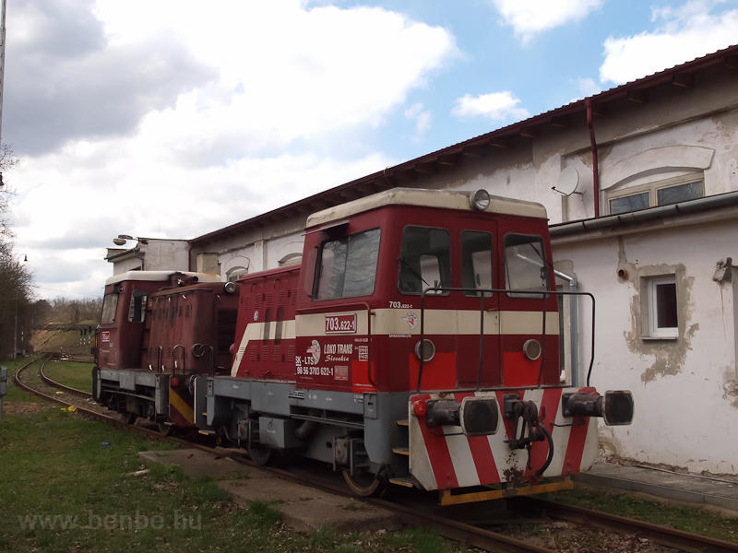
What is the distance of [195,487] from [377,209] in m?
3.74

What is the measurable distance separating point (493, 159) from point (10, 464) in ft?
29.3

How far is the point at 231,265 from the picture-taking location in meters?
21.4

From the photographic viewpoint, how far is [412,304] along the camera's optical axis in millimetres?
6176

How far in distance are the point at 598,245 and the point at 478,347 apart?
372 centimetres

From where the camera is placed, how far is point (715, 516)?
6.37 meters

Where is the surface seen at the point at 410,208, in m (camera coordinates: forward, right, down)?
(6.25, 0.39, -0.64)

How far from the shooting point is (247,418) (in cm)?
886

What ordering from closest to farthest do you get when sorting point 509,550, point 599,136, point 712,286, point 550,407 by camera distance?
point 509,550 < point 550,407 < point 712,286 < point 599,136

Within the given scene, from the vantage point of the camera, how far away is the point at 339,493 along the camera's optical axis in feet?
23.8

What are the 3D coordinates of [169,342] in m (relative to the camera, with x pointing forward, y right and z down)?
(12.29, -3.72, 1.23)

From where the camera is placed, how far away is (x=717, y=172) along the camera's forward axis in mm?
8367

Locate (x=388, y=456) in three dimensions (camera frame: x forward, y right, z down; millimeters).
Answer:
(5953, 179, 1628)

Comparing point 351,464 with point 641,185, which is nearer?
point 351,464

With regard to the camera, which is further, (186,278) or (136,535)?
(186,278)

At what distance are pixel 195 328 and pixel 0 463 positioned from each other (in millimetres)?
3426

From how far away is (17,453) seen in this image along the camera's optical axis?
33.1 feet

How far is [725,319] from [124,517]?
7.01 meters

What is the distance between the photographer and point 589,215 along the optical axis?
9977 mm

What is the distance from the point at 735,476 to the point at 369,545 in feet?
15.5

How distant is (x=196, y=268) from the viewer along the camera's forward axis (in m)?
23.9

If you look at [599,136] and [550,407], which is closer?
[550,407]

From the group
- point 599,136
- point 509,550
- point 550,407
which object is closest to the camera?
point 509,550
